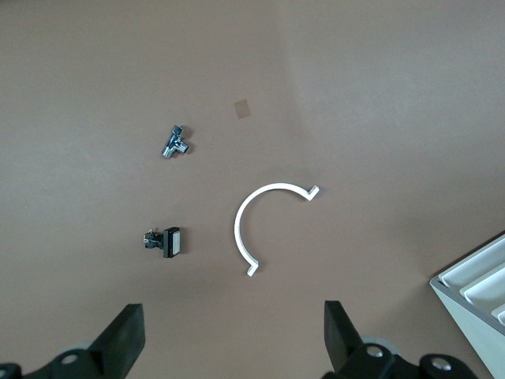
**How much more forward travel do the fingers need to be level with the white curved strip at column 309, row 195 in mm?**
371 millimetres.

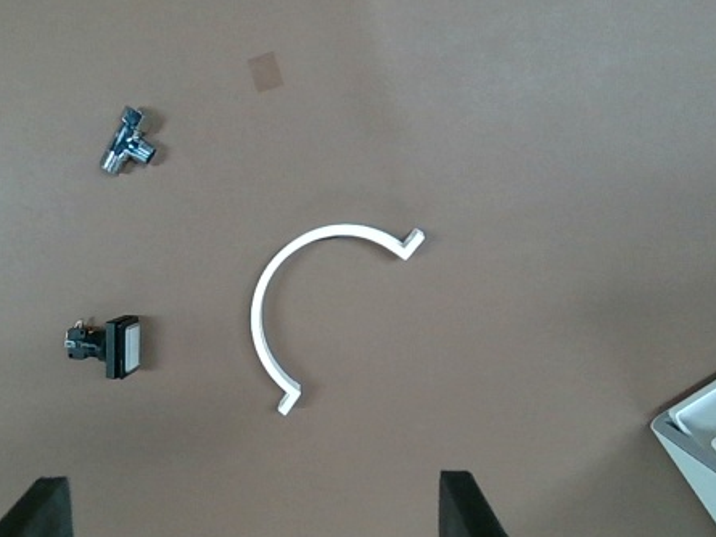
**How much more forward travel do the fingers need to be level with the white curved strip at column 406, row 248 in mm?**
371 millimetres.

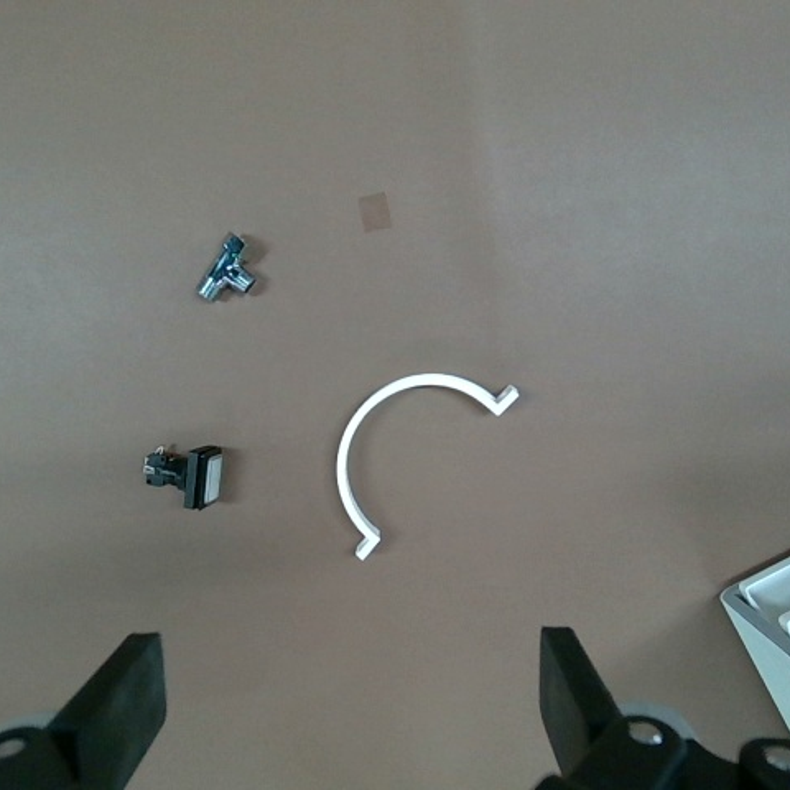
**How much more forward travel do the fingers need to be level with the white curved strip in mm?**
383 millimetres.

